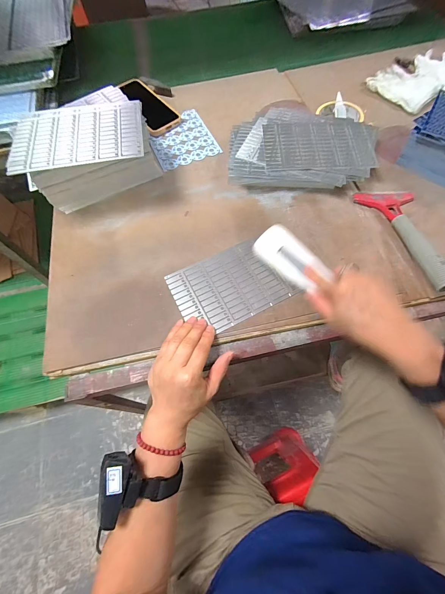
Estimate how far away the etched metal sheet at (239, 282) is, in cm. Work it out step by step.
Opposite edges: (181, 317), (273, 271)
True size: about 15.7 cm
Size in the image = sqrt((273 - 181)^2 + (317 - 271)^2) = 103 px
Focal length: about 270 px
Depth = focal length * true size / size in the image = 270 * 15.7 / 103 = 41.2 cm
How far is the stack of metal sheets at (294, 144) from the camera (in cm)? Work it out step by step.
Opposite edges: (229, 148), (376, 152)
True size: about 27.6 cm
Size in the image = sqrt((376 - 229)^2 + (152 - 148)^2) = 147 px
Depth = focal length * true size / size in the image = 270 * 27.6 / 147 = 50.7 cm
